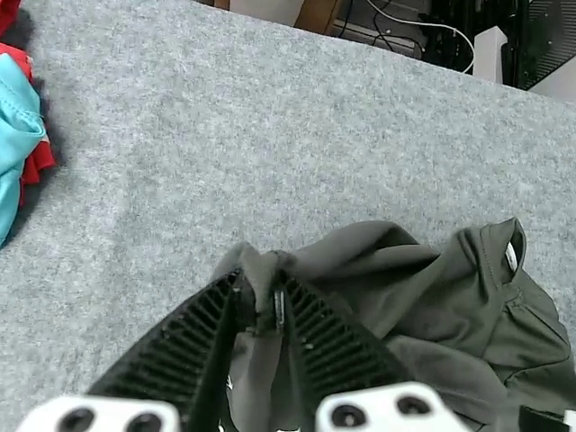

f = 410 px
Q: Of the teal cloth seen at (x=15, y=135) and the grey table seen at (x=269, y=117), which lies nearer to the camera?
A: The teal cloth.
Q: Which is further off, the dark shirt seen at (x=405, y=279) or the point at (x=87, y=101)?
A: The point at (x=87, y=101).
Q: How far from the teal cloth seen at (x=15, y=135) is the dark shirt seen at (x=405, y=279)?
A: About 29.5cm.
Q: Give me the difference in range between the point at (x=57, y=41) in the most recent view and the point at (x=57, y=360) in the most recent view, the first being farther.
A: About 7.6cm.
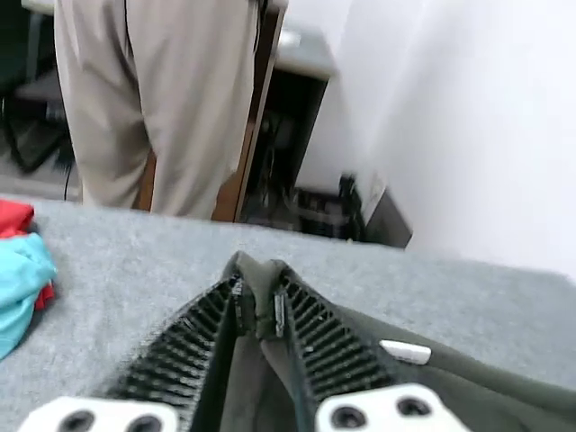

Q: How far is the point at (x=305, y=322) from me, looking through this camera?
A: About 10.3cm.
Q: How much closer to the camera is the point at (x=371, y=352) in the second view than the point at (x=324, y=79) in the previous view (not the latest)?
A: 28.7cm.
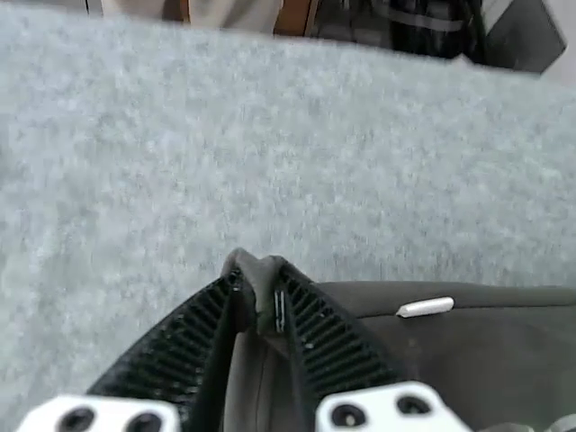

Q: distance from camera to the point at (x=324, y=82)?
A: About 31.9cm.
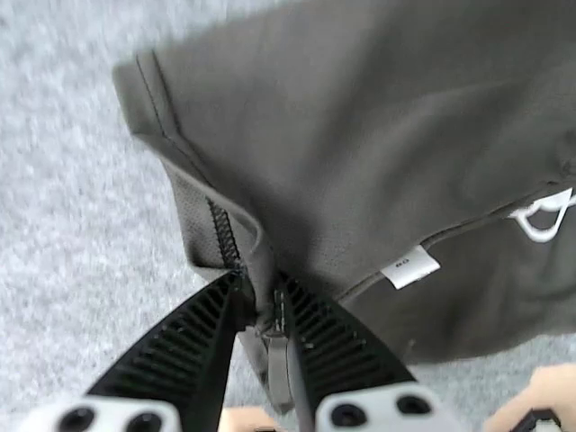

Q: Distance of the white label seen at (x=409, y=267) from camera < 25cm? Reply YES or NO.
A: YES.
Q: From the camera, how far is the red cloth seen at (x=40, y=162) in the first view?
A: About 31.6cm.
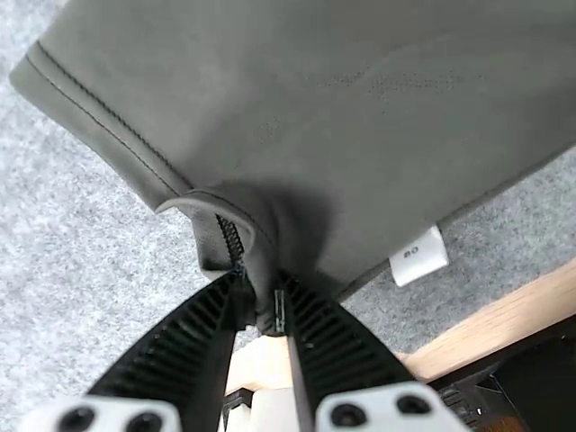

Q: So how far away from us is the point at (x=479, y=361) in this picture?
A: About 22.7cm.
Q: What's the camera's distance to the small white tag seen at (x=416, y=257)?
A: About 18.1cm.
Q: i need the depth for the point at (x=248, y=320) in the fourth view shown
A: About 12.5cm.
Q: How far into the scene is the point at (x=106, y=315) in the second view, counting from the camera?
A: About 48.3cm.
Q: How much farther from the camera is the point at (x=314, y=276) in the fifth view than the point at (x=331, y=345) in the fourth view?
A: 8.8cm.
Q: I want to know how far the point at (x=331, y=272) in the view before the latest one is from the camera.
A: About 18.4cm.
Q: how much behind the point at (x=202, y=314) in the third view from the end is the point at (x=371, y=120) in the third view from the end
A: About 19.9cm.
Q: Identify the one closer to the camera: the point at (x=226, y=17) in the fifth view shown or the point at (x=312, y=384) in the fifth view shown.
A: The point at (x=312, y=384) in the fifth view shown.
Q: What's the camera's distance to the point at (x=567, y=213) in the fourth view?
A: About 18.7cm.
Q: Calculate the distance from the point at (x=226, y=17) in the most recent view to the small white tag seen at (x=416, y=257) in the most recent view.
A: About 12.6cm.
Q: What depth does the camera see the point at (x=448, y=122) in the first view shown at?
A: About 37.4cm.
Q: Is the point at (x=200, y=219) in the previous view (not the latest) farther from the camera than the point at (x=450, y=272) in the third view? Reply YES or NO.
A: NO.
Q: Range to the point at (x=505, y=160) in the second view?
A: About 97.3cm.
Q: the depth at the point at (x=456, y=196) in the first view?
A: About 35.4cm.
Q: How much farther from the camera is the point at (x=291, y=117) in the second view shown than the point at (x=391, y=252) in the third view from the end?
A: 155.0cm.
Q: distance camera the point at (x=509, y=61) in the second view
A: About 99.7cm.
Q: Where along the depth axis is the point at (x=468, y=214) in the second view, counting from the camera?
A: About 110.1cm.
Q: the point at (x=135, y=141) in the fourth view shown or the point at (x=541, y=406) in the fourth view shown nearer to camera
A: The point at (x=135, y=141) in the fourth view shown.
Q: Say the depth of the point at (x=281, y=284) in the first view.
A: About 12.6cm.
